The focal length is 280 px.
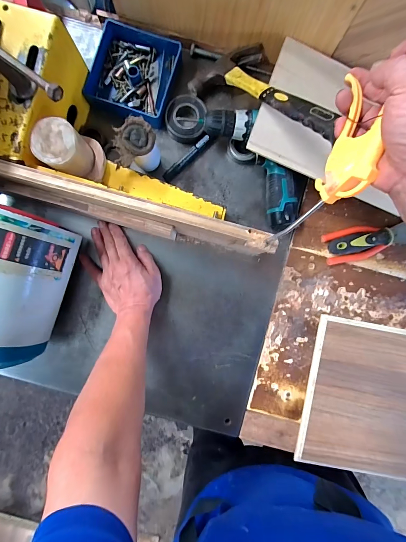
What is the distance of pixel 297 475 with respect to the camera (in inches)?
20.54

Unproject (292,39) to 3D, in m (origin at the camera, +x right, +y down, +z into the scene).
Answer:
(0.143, -0.368, 0.453)

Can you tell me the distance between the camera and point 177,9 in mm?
458

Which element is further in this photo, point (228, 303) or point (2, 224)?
point (228, 303)

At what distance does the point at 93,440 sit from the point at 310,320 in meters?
0.404

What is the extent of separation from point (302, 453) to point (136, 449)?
36.1 cm

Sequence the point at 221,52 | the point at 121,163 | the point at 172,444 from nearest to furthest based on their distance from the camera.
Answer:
1. the point at 121,163
2. the point at 221,52
3. the point at 172,444

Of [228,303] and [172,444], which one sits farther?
[172,444]

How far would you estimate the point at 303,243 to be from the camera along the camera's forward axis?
0.528 metres

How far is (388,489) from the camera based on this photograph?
4.647 ft

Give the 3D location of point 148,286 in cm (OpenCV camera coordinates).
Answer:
(-9.2, 2.7, 47.9)

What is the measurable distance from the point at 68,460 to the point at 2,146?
393 mm

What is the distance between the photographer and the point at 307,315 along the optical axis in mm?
530

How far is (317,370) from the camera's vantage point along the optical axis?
1.701ft

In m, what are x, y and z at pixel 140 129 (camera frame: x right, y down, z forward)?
(-0.095, -0.213, 0.429)

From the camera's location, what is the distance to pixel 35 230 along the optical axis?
40.5cm

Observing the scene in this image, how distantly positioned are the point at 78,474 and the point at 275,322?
0.379 metres

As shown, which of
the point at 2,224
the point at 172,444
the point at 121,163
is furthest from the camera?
the point at 172,444

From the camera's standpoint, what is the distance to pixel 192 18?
465mm

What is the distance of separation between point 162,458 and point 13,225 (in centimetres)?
134.0

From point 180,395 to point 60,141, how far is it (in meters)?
0.459

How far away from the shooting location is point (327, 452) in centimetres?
52.5

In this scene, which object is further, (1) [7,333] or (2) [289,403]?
(2) [289,403]
